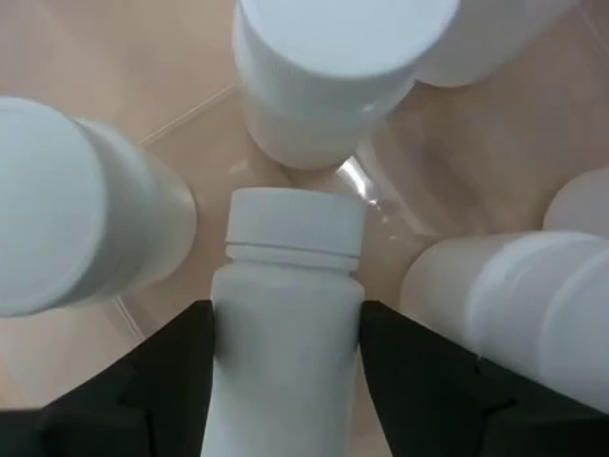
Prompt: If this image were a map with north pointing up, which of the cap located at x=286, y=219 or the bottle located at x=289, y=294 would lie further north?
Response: the cap

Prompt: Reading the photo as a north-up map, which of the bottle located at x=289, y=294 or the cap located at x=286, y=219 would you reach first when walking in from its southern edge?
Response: the bottle

